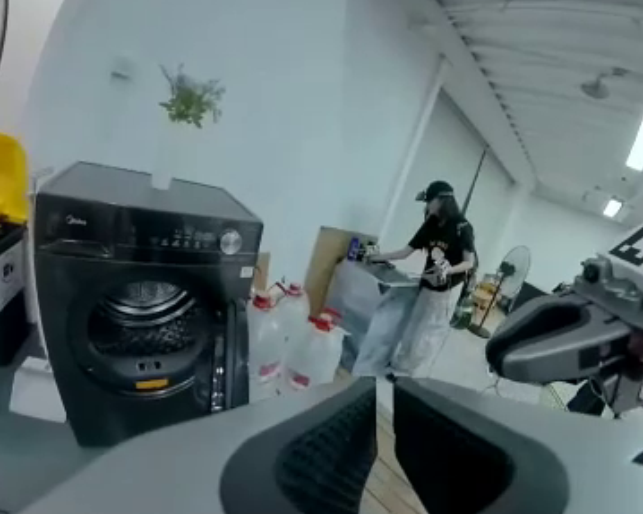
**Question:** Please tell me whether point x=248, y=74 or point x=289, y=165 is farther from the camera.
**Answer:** point x=289, y=165

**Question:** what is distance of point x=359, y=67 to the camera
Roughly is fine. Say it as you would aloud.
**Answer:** one hundred fifty-one centimetres

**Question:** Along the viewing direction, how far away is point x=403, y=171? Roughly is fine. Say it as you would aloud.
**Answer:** two hundred eight centimetres

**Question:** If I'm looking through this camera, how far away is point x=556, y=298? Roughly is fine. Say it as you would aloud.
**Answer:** nineteen centimetres

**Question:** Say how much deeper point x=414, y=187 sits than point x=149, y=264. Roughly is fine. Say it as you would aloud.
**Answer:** one hundred seventy centimetres

